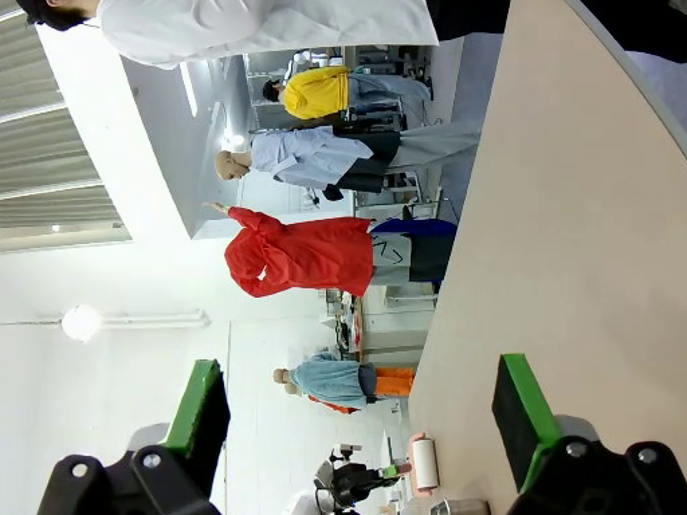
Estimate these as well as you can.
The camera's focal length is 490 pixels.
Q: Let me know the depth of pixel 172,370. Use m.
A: 4.71 meters
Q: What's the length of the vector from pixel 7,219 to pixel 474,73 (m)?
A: 4.70 meters
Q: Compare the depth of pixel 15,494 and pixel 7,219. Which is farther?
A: Pixel 7,219
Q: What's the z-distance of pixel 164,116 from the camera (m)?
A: 3.60 meters
